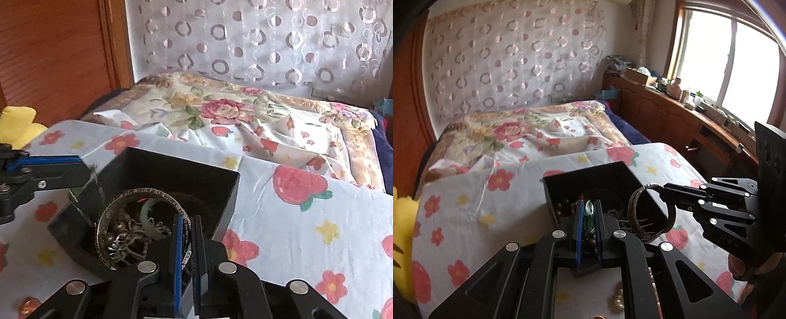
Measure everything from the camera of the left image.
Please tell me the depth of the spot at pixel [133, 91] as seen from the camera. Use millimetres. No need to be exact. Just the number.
1169
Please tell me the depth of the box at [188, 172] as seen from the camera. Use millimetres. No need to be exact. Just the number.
222
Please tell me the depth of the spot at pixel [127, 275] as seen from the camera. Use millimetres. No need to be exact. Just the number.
70
